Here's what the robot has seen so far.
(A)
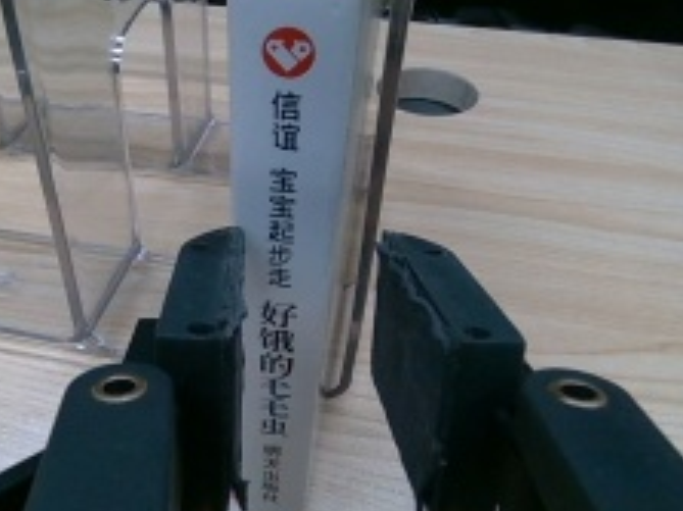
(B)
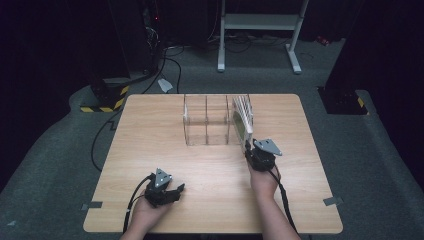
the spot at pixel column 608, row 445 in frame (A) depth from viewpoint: 6.6 cm
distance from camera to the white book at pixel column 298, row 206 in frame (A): 9.3 cm
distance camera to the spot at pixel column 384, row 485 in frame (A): 17.5 cm
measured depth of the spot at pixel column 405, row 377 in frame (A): 9.0 cm
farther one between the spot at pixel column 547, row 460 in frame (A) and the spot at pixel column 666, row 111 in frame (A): the spot at pixel column 666, row 111 in frame (A)
